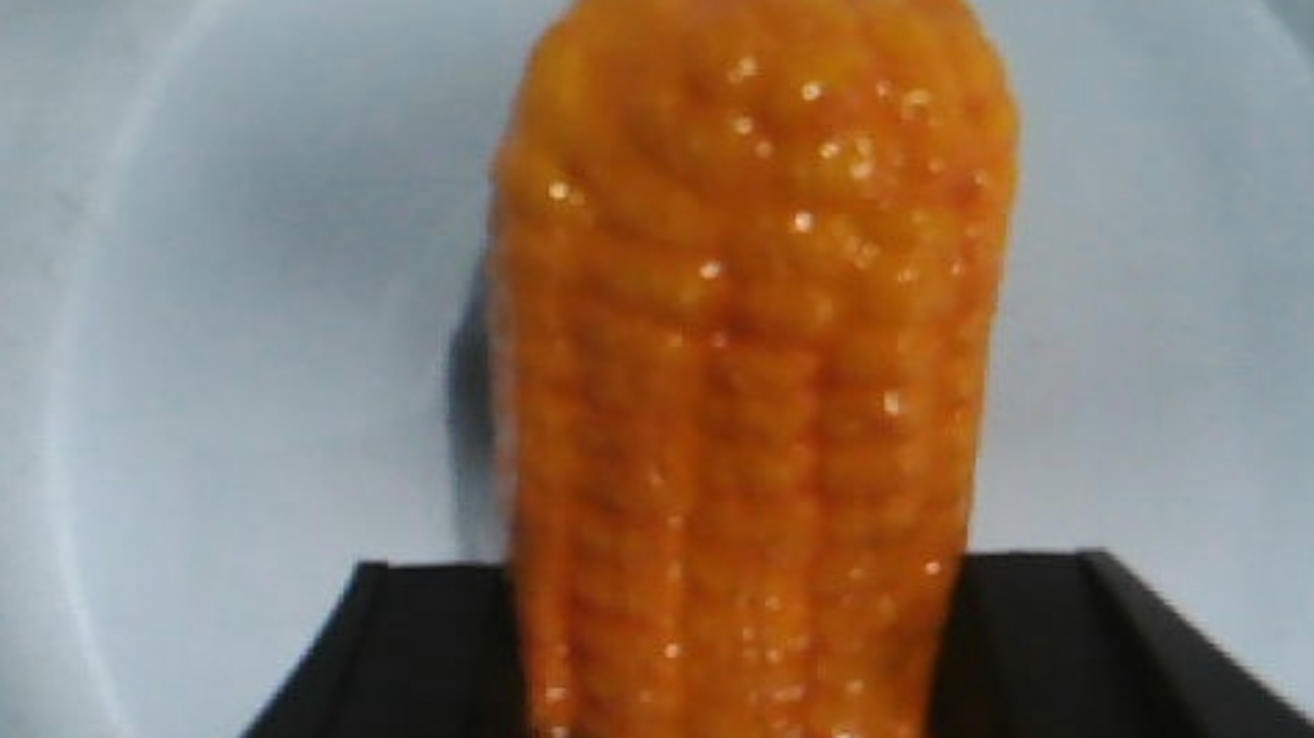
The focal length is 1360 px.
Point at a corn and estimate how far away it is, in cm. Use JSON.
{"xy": [755, 170], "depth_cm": 9.7}
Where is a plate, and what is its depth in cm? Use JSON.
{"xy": [162, 359], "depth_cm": 15.5}
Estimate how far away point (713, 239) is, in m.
0.098
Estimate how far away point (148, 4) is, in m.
0.146
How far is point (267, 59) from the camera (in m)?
0.150
